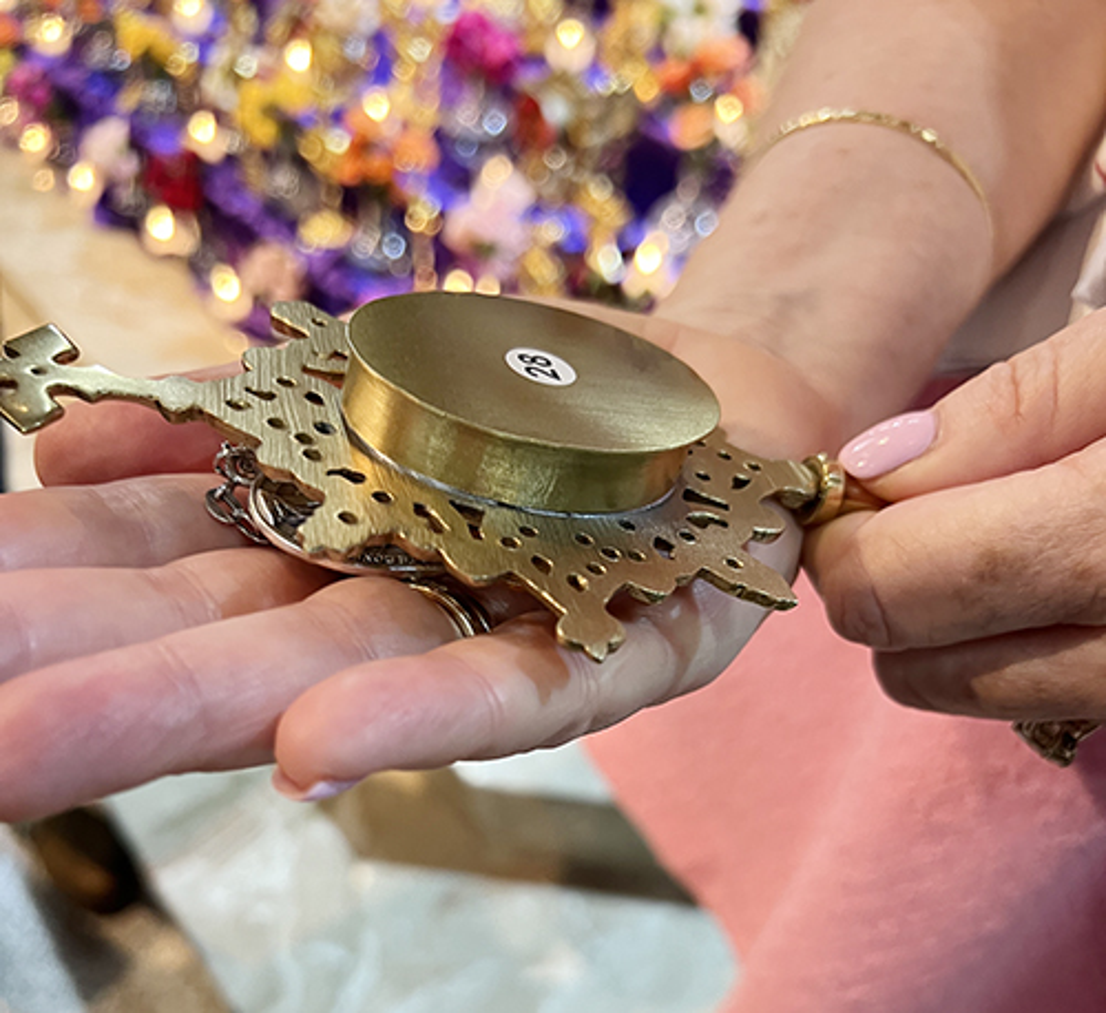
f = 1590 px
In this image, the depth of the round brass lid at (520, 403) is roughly 10.2 inches.
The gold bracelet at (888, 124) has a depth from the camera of 13.7 inches.
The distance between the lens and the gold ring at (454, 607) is 9.8 inches.
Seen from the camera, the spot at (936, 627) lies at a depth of 10.4 inches.
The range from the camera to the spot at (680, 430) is 10.4 inches.
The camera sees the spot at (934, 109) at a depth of 13.7 inches.
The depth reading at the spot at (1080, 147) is 14.1 inches.
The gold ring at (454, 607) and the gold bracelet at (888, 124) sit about 6.5 inches from each other.
